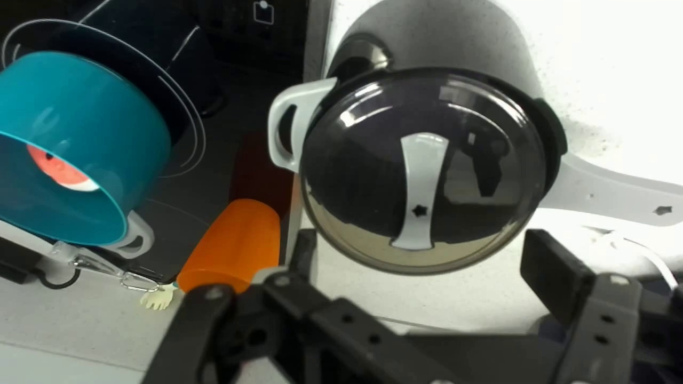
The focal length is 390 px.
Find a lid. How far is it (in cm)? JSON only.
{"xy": [423, 196], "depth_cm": 17.3}
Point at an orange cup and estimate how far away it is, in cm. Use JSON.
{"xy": [236, 251], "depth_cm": 30.3}
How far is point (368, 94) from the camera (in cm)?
14.7
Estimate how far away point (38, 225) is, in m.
0.282
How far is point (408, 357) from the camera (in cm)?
7.7
